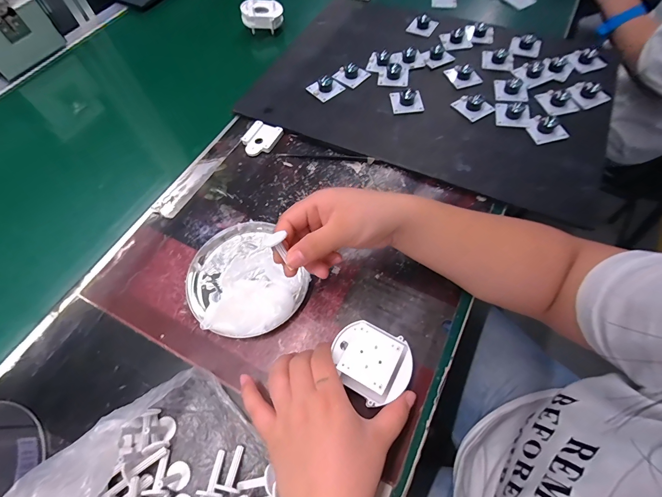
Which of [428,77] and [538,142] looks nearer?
[538,142]

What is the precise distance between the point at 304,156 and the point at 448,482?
46.7 centimetres

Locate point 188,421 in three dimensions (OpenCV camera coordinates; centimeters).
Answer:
(-12.9, 15.6, 28.9)

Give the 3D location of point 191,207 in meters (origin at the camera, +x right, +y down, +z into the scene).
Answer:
(-0.174, -0.051, 0.401)

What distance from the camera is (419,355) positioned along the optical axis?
307 mm

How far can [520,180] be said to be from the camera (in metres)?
0.38

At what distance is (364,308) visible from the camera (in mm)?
330

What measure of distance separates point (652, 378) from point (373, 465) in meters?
0.20

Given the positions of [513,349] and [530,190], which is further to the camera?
[513,349]

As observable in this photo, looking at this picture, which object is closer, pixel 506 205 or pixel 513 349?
pixel 506 205

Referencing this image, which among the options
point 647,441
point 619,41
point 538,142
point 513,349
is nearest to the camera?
point 647,441

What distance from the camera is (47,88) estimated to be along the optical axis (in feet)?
1.95

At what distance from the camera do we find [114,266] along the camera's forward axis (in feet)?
1.20

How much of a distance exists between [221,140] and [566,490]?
503 millimetres

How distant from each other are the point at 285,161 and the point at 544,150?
334 mm

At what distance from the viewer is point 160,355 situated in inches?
12.52

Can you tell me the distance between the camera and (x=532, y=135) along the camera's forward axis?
0.42 meters

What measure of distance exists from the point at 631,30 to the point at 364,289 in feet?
2.40

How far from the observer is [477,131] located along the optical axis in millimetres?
428

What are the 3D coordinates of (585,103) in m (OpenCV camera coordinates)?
(0.351, -0.200, 0.443)

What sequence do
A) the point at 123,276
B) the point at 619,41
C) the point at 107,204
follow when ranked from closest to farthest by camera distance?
the point at 123,276, the point at 619,41, the point at 107,204

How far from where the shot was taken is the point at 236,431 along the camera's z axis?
0.28 m

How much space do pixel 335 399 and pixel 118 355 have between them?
22.9cm
